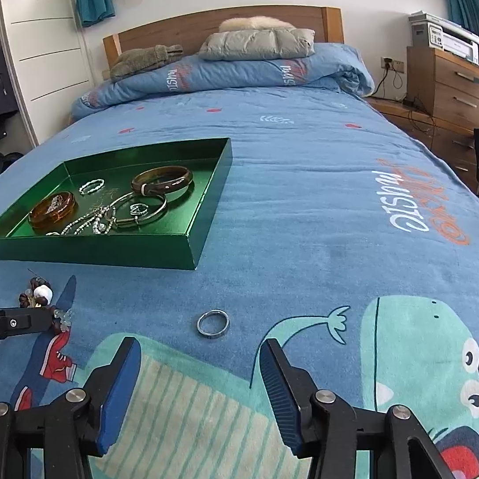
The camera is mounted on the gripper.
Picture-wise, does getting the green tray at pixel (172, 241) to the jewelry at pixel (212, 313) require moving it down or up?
Down.

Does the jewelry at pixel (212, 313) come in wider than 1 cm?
Yes.

